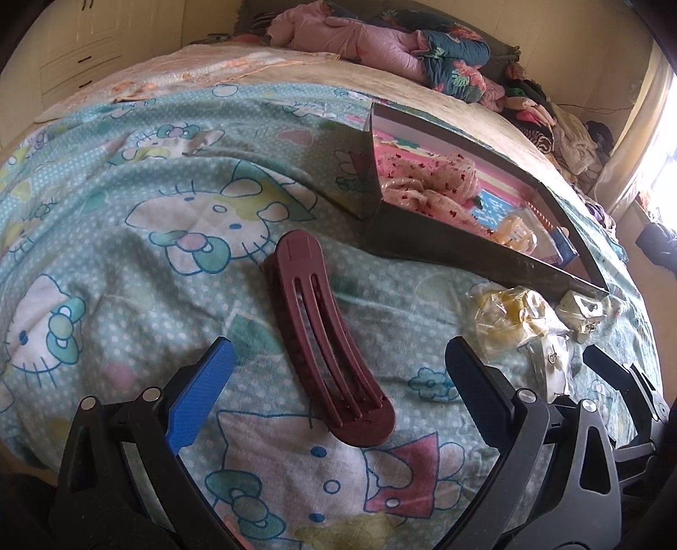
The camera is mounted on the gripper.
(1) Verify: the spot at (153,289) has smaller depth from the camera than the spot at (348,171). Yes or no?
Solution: yes
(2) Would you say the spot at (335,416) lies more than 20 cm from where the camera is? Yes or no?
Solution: no
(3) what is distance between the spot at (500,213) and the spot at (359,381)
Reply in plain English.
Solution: Straight-line distance, the spot at (500,213) to the spot at (359,381): 24.7 cm.
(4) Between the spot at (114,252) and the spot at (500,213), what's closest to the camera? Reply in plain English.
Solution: Checking the spot at (114,252) against the spot at (500,213), the one with less depth is the spot at (114,252).
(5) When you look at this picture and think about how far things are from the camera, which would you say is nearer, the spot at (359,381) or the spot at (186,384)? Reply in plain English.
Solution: Between the spot at (359,381) and the spot at (186,384), the lens is nearest to the spot at (186,384).
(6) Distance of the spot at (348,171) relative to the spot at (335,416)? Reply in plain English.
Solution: The spot at (348,171) lies at a distance from the spot at (335,416) of about 19.5 cm.
